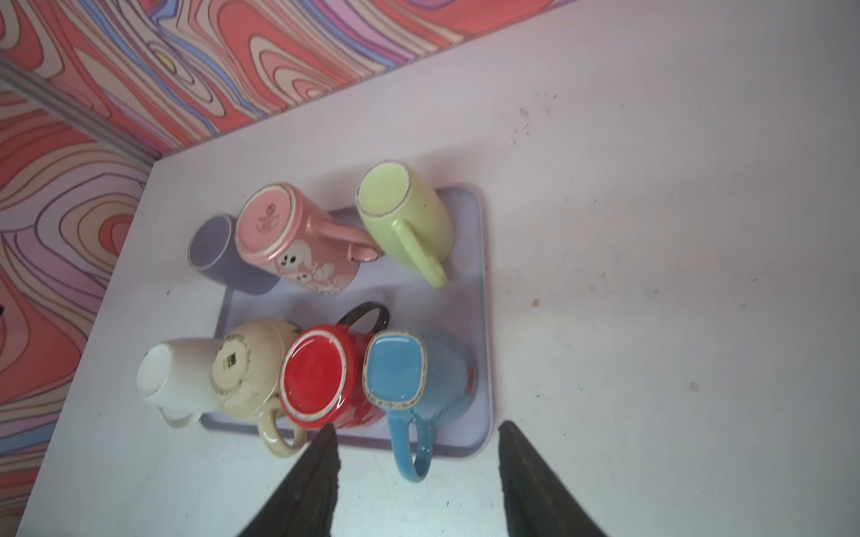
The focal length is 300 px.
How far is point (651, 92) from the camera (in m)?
0.32
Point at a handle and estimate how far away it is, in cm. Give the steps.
Location: (428, 265)
Endpoints: (394, 222), (445, 285)
Size in pixels = sqrt((445 - 394)**2 + (285 - 222)**2) = 81 px
True size ~ 7.8 cm
Distance from the camera = focal length * true size / size in pixels = 300 * 7.8 / 81 = 28.9 cm
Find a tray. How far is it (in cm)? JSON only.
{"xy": [452, 308], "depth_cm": 31.9}
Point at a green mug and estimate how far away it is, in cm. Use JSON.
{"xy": [401, 209], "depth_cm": 26.0}
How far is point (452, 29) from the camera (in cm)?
47.0
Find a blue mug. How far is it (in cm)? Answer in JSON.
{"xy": [419, 377], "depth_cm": 20.4}
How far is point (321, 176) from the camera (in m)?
0.47
